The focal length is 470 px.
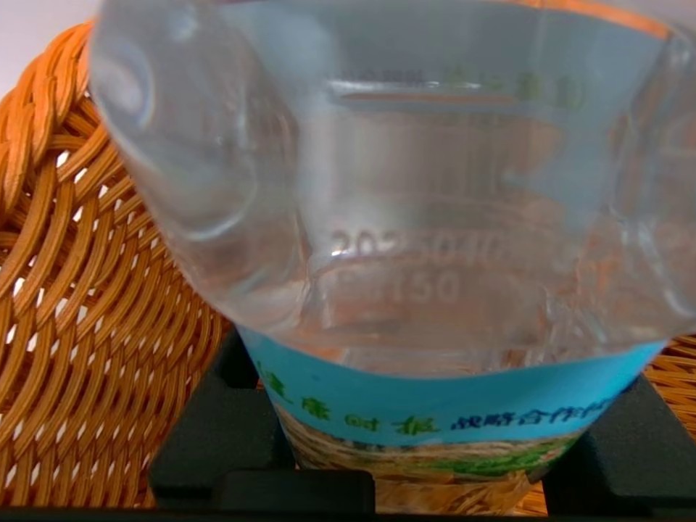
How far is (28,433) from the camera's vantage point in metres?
0.104

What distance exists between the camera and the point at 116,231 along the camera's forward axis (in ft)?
0.424

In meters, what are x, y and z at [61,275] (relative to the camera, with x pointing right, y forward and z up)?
(-0.067, 0.113, -0.004)

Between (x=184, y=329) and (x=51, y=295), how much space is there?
54mm

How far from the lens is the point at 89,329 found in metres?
0.122

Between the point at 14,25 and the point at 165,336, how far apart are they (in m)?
0.117

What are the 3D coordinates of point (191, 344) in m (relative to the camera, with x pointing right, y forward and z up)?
(-0.053, 0.163, -0.029)

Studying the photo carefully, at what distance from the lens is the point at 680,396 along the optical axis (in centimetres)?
19.0

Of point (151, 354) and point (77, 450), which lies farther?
point (151, 354)

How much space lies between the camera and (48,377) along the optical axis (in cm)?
11.0

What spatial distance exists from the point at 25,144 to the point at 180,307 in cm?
7.0

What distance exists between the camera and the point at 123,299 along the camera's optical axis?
134mm

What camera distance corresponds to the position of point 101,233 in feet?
0.409

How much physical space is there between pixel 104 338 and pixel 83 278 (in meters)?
0.018

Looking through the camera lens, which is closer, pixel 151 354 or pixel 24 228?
pixel 24 228

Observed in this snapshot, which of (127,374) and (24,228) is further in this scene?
(127,374)

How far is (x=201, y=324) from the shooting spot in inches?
6.60

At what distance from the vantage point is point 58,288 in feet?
0.367

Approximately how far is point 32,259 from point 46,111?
33 millimetres

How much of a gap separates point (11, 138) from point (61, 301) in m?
0.037

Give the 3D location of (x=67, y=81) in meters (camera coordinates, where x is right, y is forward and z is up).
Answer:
(-0.066, 0.113, 0.042)
